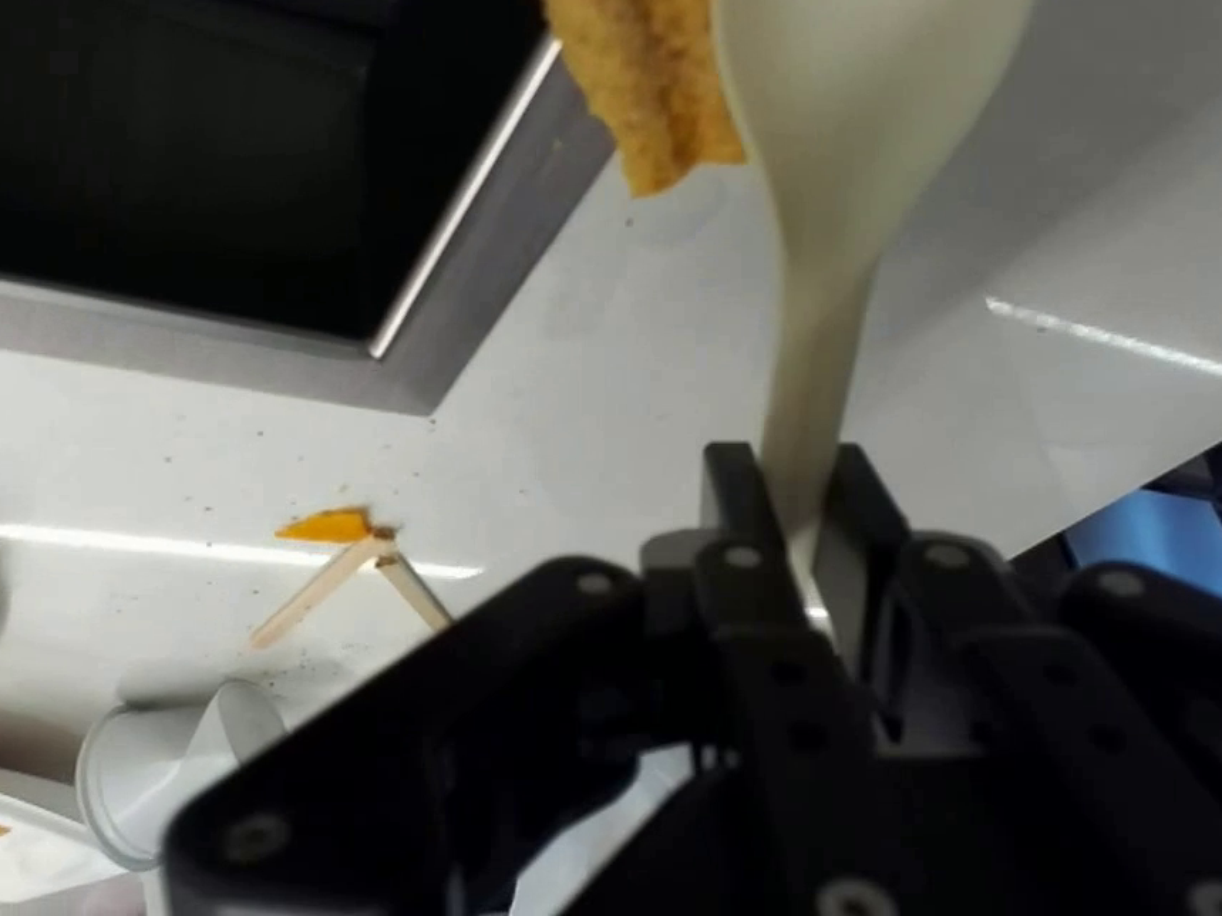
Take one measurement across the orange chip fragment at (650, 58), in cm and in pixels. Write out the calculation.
True size ~ 1.9 cm
Edges: (579, 84), (710, 37)
Apparent size = sqrt((710 - 579)**2 + (84 - 37)**2) = 139 px
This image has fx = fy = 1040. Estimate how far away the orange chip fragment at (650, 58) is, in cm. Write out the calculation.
Depth = focal length * true size / apparent size = 1040 * 1.9 / 139 = 14.2 cm
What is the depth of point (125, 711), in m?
0.324
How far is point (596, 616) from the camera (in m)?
0.114
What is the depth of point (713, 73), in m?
0.141
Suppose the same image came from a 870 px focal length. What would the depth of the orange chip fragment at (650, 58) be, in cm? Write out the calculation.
Depth = focal length * true size / apparent size = 870 * 1.9 / 139 = 11.9 cm
